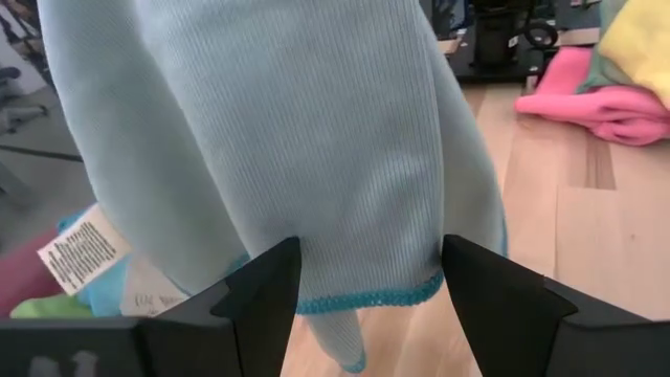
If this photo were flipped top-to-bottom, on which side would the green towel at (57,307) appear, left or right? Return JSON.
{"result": "left"}
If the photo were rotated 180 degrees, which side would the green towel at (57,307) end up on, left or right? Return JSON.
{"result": "right"}
